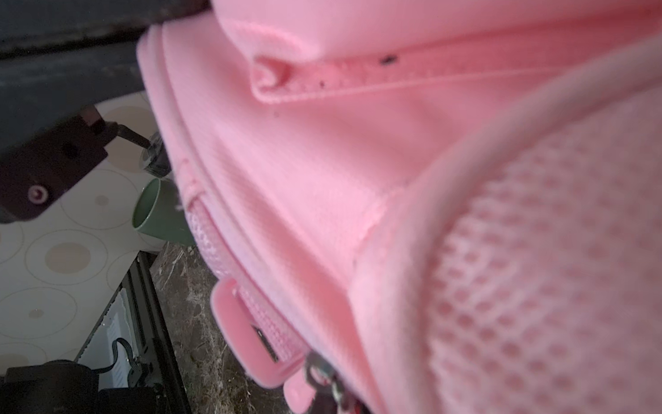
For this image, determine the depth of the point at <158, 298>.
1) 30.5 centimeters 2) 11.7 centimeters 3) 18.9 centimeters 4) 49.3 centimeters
4

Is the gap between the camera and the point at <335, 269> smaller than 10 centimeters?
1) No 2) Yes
2

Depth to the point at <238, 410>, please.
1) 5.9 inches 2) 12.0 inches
2

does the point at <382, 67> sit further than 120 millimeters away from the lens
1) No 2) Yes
1

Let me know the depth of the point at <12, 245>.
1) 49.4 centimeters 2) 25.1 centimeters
1

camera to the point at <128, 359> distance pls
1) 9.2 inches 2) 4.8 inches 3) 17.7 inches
3

